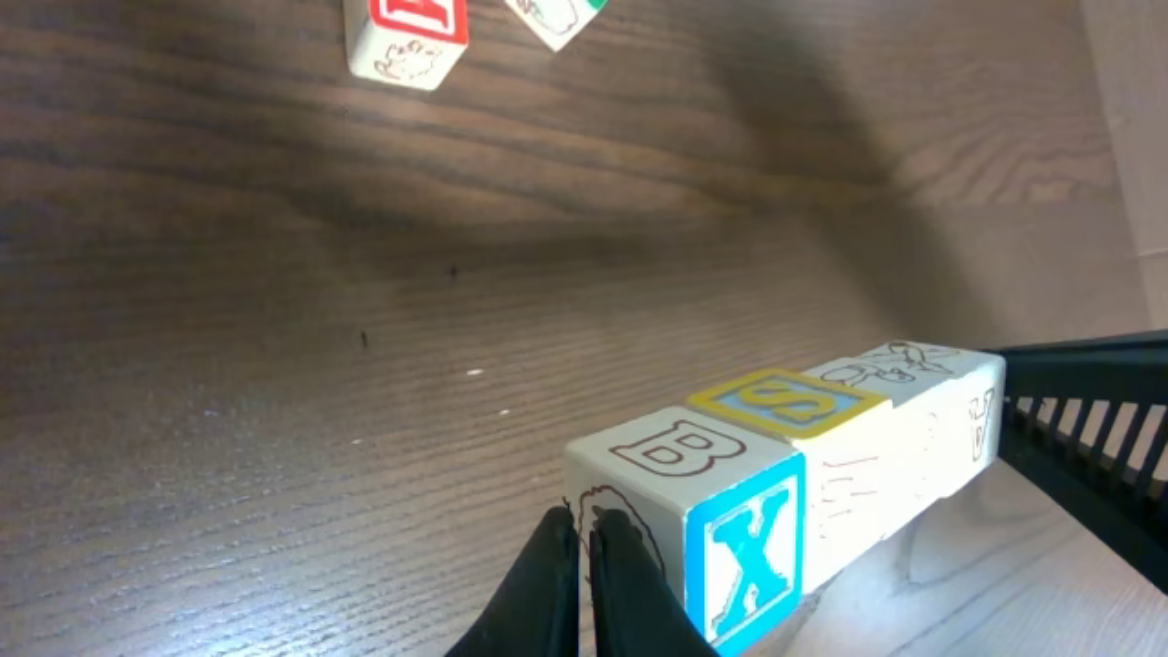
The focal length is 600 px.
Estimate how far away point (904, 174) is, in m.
0.388
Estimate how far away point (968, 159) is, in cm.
44.7
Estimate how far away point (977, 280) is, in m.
0.429
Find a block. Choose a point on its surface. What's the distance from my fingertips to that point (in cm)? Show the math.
Where the fingertips would meet: at (582, 539), depth ≈ 9.5 cm
Block: at (407, 35), depth ≈ 17.6 cm
Ahead = object depth − fingertip depth = 17.6 − 9.5 = 8.1 cm
Right of the fingertips ≈ -5.3 cm
Down from the fingertips ≈ -12.2 cm
Total distance = √(ahead² + right² + down²) = √(8.1² + (-5.3)² + (-12.2)²) = 15.6 cm
